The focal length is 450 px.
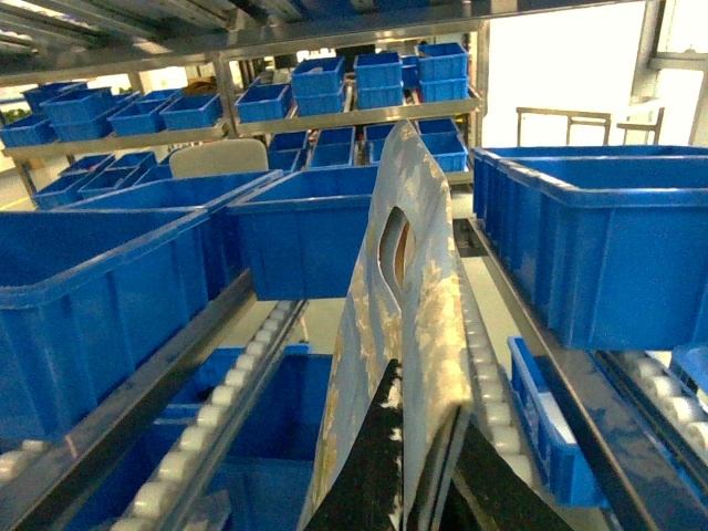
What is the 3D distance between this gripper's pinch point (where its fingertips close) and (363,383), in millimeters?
28

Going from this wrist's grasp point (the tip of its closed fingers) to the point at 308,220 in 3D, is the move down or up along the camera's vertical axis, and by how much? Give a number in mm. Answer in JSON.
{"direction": "up", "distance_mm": 103}

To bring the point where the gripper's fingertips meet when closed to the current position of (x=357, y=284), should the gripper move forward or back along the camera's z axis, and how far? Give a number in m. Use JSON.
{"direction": "forward", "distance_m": 0.067}

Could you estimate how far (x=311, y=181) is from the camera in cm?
105.1

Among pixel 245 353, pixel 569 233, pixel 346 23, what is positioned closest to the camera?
pixel 569 233

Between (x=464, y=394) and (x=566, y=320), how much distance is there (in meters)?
0.450

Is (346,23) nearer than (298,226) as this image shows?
No

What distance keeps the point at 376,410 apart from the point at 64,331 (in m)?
0.427

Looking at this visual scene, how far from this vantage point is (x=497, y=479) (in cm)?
6.6

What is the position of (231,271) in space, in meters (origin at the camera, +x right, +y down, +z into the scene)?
(-0.223, -0.006, 0.738)

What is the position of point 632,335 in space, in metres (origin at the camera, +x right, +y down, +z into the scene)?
(0.266, 0.060, 0.442)

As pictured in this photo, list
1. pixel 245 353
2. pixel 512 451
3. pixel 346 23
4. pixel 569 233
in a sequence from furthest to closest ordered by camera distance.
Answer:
pixel 346 23 → pixel 245 353 → pixel 569 233 → pixel 512 451

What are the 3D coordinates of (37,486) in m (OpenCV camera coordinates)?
(-0.268, 0.172, 0.359)

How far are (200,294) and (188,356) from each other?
0.121m

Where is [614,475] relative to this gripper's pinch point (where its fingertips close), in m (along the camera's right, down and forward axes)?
(0.165, 0.117, 0.208)

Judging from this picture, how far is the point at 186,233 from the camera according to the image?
603 mm

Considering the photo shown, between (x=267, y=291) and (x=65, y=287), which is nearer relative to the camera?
(x=65, y=287)

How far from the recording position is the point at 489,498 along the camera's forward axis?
0.063 meters

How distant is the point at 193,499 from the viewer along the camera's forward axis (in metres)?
0.388

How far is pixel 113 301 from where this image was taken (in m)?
0.461

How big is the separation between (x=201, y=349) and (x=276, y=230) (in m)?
0.196

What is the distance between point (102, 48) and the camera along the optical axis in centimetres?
93.7

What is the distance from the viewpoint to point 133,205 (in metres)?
0.930

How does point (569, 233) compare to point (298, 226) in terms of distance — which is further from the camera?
point (298, 226)

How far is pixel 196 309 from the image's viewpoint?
2.069 ft

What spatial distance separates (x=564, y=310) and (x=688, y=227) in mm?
134

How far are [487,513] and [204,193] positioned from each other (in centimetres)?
107.2
